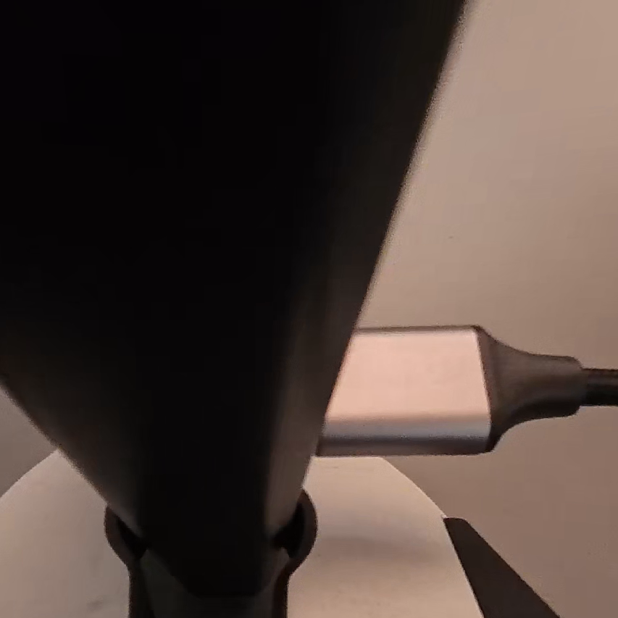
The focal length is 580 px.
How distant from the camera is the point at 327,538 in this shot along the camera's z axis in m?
0.085

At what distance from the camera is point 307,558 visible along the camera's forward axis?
8.0cm

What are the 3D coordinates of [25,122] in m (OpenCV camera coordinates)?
(-0.014, -0.009, 0.030)

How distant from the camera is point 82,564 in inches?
2.91

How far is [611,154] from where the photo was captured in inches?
8.69

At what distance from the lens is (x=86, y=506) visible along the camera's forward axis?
0.285ft

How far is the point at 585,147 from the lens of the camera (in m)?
0.222

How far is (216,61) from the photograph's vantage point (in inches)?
1.17

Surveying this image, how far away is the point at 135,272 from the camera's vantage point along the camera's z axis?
37mm

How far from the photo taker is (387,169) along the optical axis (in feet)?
0.125
